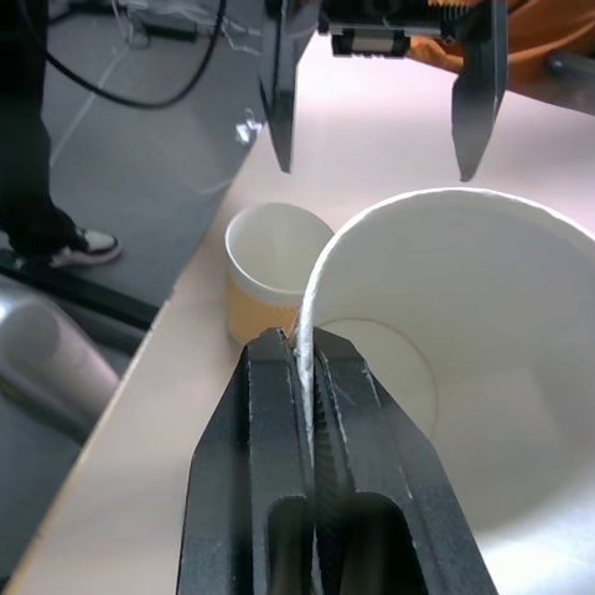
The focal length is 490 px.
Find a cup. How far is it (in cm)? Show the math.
Location: (277, 241)
Edges: (234, 336), (291, 205)
Apparent size = √((291 − 234)² + (336 − 205)²) = 143 px
Physical size ≈ 9.7 cm
Distance from the camera = focal length × physical size ÷ apparent size = 490 × 9.7 ÷ 143 = 33.2 cm
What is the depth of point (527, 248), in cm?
10.5
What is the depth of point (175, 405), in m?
0.322
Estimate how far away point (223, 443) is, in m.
0.065
